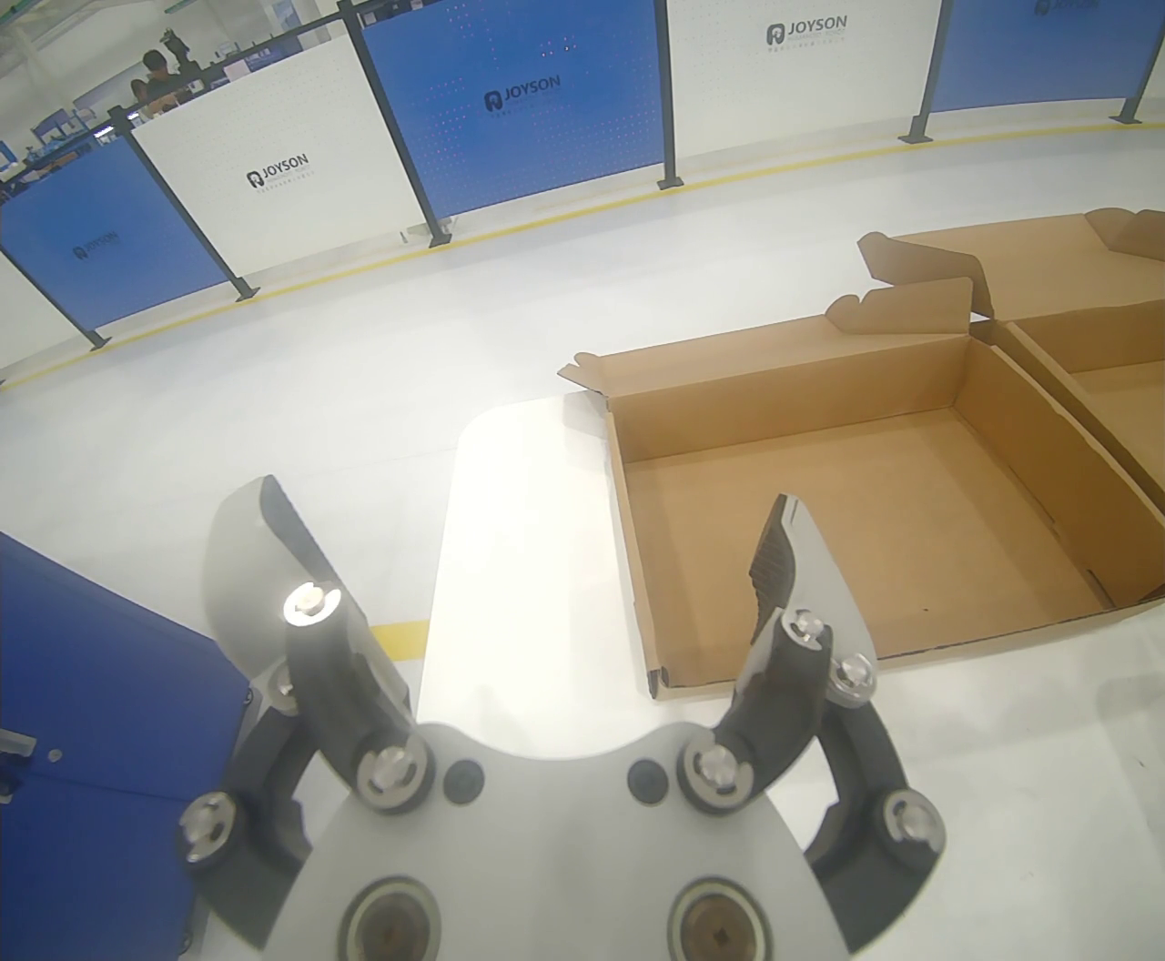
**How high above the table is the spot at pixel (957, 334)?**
2.5 inches.

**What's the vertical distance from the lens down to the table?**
12.5 inches.

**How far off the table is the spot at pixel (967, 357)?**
1.9 inches.

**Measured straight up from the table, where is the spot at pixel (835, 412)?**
0.7 inches.

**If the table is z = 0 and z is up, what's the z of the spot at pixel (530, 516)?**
0.0 inches.

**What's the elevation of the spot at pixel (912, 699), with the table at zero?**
0.0 inches.

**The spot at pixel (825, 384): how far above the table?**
1.8 inches.

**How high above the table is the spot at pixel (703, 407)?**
1.8 inches.

